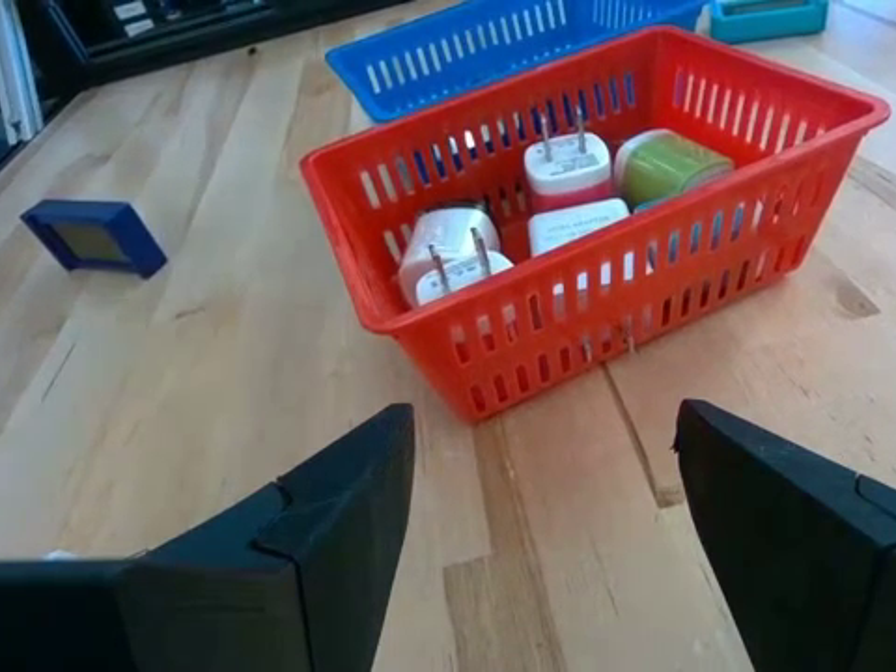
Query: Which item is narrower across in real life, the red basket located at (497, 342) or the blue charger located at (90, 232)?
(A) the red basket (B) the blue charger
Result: B
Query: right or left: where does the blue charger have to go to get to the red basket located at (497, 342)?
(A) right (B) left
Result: A
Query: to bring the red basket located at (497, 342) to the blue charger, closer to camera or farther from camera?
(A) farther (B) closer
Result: A
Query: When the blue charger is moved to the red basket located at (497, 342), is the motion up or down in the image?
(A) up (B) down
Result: B
